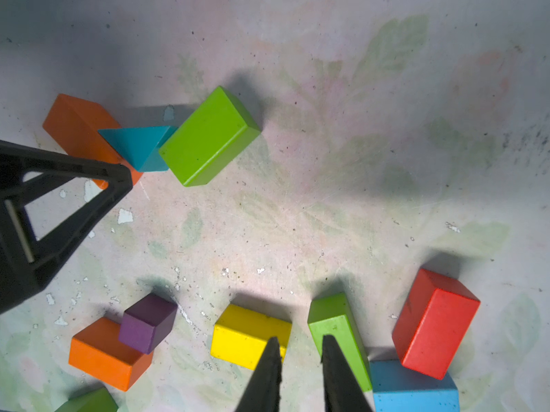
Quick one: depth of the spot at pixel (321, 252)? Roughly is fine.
About 18 centimetres from the camera.
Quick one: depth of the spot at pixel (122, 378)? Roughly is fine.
About 21 centimetres from the camera.
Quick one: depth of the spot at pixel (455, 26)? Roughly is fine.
About 14 centimetres from the camera.
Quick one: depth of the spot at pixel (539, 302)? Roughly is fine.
About 15 centimetres from the camera.
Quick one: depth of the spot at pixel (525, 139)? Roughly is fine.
About 14 centimetres from the camera.
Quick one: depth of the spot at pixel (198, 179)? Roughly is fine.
About 17 centimetres from the camera.
